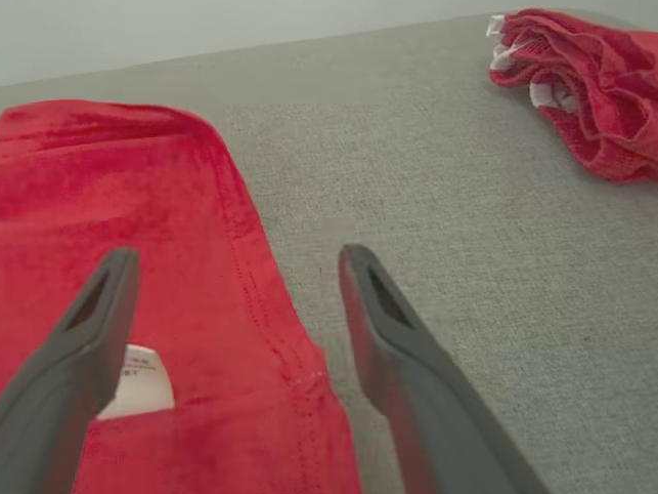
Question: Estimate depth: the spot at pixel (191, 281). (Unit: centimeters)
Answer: about 21.0 cm

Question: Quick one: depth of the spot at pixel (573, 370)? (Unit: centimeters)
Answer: about 19.6 cm

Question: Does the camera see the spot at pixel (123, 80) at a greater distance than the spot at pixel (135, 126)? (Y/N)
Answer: Y

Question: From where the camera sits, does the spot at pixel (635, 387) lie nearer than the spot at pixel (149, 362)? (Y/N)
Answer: N

